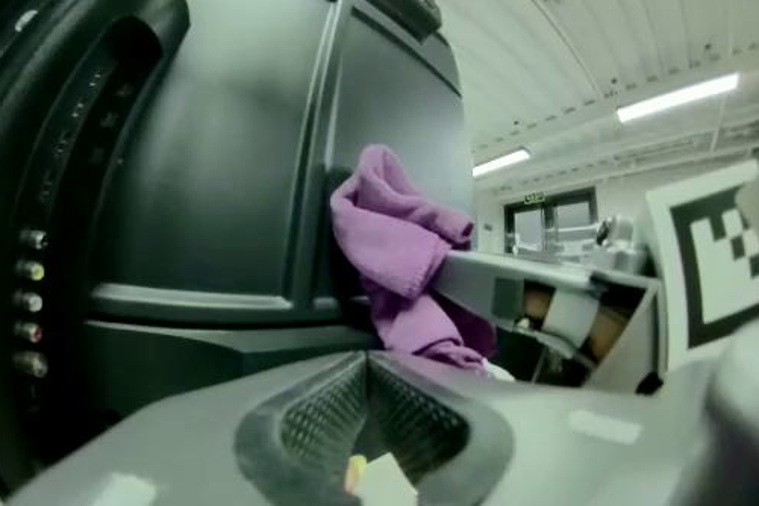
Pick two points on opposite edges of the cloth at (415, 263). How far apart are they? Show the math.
Physical span ≈ 7.7 cm
Endpoints: (363, 287), (471, 239)
Span in the image = √((471 - 363)² + (287 - 239)²) = 118 px
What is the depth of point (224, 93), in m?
0.13
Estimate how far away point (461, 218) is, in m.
0.14
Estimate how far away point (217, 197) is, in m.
0.13
